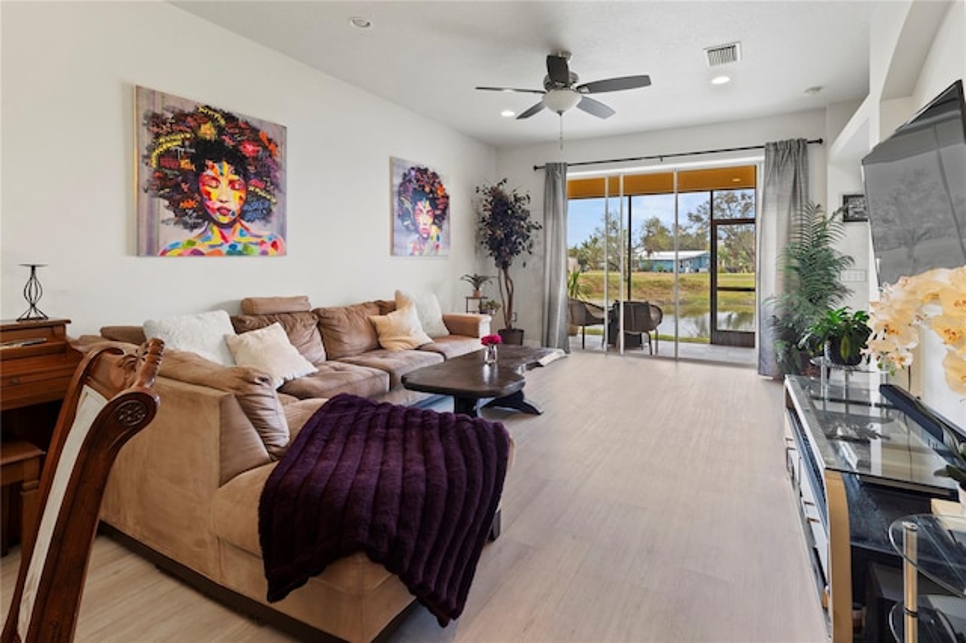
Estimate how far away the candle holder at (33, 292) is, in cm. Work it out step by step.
Edges: (30, 263), (32, 320)
Real size ≈ 30.4 cm
Apparent size = sqrt((32 - 30)^2 + (320 - 263)^2) = 57 px
Focal length ≈ 500 px
Depth = focal length * real size / apparent size = 500 * 30.4 / 57 = 266.7 cm
